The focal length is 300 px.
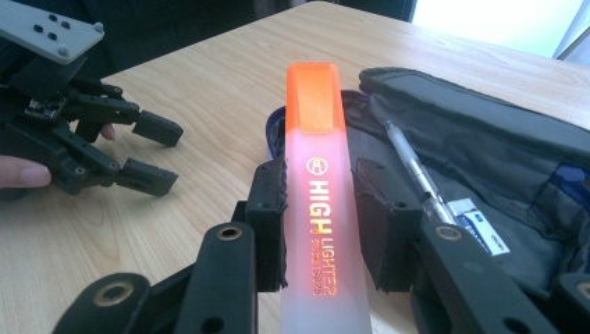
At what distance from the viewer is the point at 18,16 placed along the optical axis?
0.174m

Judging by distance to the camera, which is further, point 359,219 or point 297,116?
point 297,116

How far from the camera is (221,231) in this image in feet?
0.229

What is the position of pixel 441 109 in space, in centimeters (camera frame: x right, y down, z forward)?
(11.9, -4.6, 24.2)

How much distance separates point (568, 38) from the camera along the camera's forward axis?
4.790ft

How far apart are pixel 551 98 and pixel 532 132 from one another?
0.156m

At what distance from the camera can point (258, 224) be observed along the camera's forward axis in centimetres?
7.4

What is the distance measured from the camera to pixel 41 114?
0.657 ft

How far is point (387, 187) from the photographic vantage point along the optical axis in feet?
0.272

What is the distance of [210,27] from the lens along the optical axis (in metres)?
1.201

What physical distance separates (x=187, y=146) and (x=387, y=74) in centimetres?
22.2

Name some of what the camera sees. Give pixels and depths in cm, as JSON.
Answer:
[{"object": "pen", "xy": [418, 173], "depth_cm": 22.3}, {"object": "open pencil case", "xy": [487, 131], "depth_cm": 22.3}, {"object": "orange highlighter", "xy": [319, 202], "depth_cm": 9.3}]

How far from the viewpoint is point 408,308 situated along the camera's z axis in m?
0.176

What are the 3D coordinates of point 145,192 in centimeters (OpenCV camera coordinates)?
(-11.8, 2.1, 23.8)

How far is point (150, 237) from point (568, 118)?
388 mm

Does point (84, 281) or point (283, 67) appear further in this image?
point (283, 67)

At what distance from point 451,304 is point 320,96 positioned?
0.288 feet

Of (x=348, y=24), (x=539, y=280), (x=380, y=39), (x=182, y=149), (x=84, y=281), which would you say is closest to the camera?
(x=539, y=280)
